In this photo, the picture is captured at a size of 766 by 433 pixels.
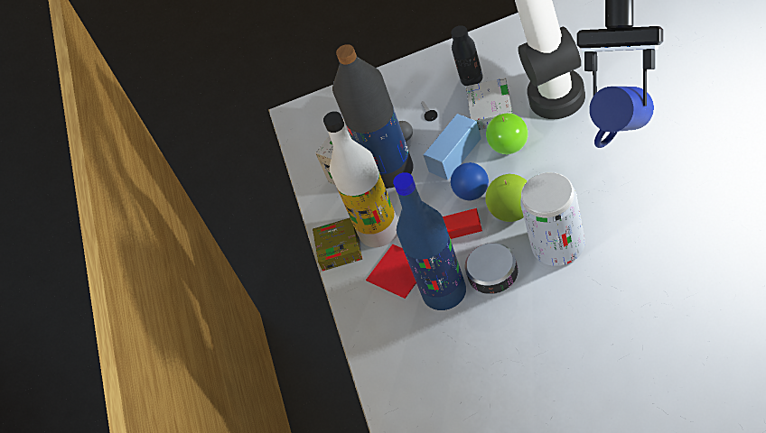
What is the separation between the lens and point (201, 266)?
89.99 inches

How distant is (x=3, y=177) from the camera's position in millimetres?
3318

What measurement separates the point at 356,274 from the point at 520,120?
1.312 feet

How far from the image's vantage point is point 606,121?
5.589 feet

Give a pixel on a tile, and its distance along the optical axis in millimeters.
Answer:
(393, 272), 1987 millimeters

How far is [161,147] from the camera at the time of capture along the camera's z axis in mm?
3233

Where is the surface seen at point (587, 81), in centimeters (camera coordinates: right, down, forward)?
(37.9, -25.0, 214.6)

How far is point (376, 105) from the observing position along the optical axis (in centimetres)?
194.7

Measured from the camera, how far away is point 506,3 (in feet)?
10.64

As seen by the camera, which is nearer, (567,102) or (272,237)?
(567,102)

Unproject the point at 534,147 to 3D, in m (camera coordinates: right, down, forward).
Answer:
(0.272, -0.124, 2.082)

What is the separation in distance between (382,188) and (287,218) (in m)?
1.04

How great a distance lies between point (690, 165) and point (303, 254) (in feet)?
3.85

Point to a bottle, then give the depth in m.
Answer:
[428, 248], 1.784 m

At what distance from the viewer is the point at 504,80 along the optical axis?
7.080 feet

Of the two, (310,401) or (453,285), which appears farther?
(310,401)

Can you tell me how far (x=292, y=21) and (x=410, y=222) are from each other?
1789 mm

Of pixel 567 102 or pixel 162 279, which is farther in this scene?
pixel 567 102

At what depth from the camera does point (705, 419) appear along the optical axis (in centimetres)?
169.4
